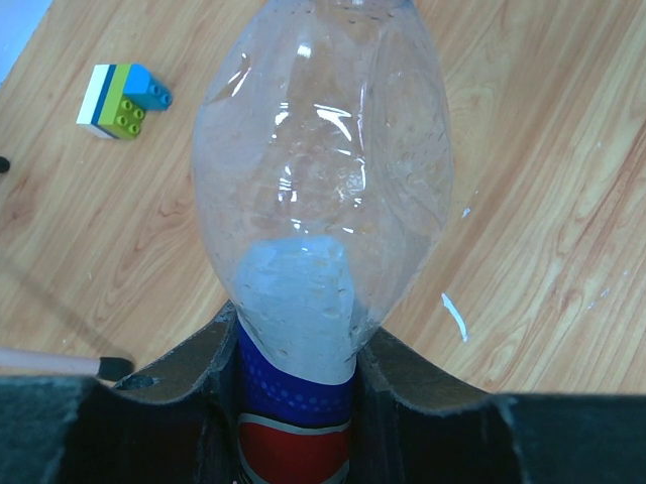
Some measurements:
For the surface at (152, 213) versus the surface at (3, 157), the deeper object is the surface at (3, 157).
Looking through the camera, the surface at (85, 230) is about 41.4 centimeters away.
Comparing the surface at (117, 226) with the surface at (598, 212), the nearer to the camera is the surface at (598, 212).
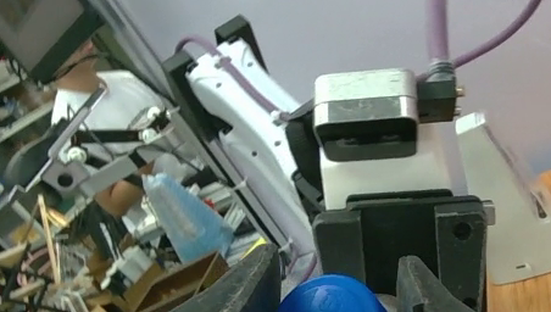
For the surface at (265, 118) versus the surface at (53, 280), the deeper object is the surface at (53, 280).
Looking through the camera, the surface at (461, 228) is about 21.0 centimeters away.
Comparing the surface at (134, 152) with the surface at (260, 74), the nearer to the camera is the surface at (260, 74).
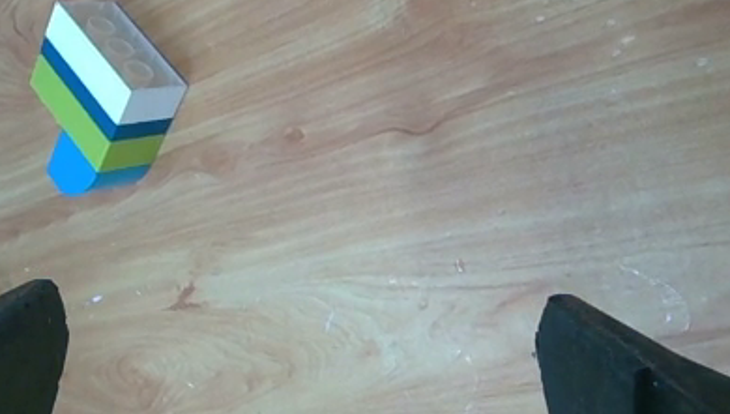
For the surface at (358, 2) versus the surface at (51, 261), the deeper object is the surface at (51, 261).
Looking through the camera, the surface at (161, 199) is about 38.2 centimeters away.
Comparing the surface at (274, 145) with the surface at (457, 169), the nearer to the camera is the surface at (457, 169).
